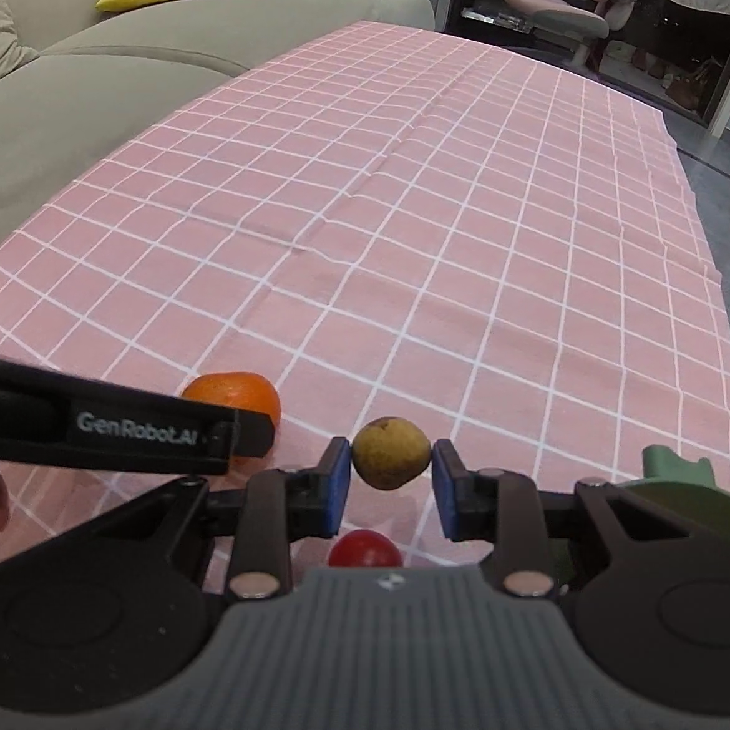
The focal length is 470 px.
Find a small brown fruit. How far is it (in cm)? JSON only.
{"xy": [390, 452], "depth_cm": 13.7}
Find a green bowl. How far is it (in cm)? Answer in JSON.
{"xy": [705, 513], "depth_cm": 13.9}
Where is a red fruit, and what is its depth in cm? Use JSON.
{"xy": [365, 548], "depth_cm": 17.3}
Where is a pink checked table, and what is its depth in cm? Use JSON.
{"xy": [462, 244], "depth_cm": 33.8}
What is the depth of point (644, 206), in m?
0.429
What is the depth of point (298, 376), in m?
0.247
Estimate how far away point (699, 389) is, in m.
0.279
